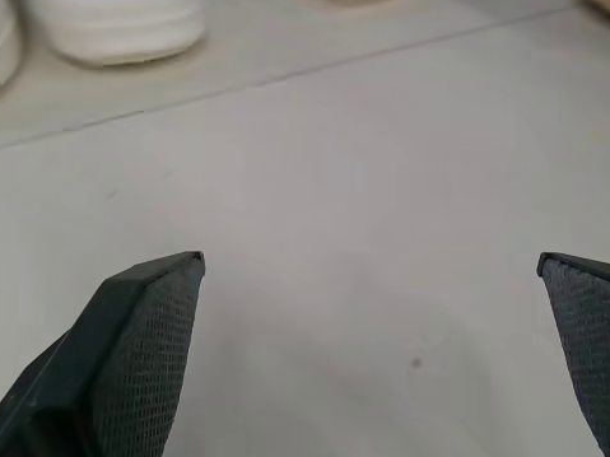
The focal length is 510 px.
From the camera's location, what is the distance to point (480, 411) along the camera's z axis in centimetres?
13.5

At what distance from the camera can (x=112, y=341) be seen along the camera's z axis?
0.07 m

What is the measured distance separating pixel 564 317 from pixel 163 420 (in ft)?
0.24

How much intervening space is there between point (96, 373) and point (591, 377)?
3.05 inches

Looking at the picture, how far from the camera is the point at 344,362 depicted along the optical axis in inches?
5.91

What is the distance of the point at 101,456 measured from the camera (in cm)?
6.1

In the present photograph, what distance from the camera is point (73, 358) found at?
0.209ft

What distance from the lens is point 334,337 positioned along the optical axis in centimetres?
15.5

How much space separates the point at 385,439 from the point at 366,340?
0.03 meters

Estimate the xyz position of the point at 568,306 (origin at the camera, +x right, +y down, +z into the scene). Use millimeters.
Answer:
(48, 14, 89)

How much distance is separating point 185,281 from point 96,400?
0.04m

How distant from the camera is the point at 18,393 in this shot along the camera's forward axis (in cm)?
6.2

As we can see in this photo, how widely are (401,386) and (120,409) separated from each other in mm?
98

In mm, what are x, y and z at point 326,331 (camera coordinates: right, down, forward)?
(7, 32, 156)

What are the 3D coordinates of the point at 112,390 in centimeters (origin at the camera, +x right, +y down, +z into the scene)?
(-2.4, 2.1, 6.4)

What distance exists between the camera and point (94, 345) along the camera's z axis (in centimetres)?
6.5

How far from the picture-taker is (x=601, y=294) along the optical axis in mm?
77

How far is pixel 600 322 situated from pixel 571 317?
1.0 cm
